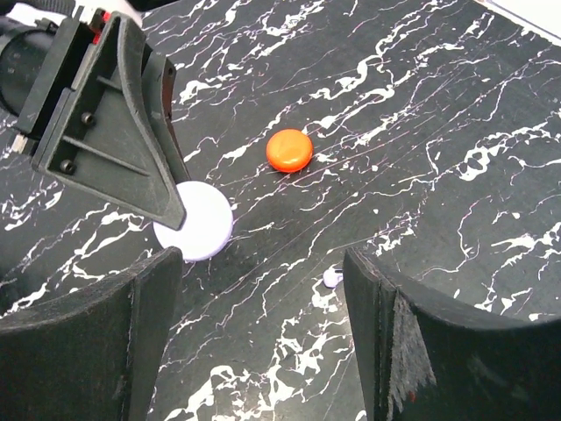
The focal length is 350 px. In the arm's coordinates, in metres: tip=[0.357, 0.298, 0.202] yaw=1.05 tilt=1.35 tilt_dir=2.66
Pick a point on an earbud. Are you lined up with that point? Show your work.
Earbud: pixel (331, 275)
Going straight down, the gripper lands at: (305, 321)
Error right in the picture ≈ 0.026 m
Error up in the picture ≈ 0.037 m
Picture right, in the arm's axes = (cos(yaw), sin(yaw)) = (cos(1.05), sin(1.05)) = (0.498, 0.867)
Picture up, in the arm's axes = (-sin(yaw), cos(yaw)) = (-0.867, 0.498)
Move = error right × picture right + error up × picture up = 0.026 × (0.498, 0.867) + 0.037 × (-0.867, 0.498) = (-0.019, 0.041) m
New position = tip + move = (0.357, 0.298) + (-0.019, 0.041) = (0.338, 0.339) m
Length of the move = √((-0.019)² + 0.041²) = 0.045 m
Lined up (within 0.02 m)? 0.045 ≥ 0.02, so no
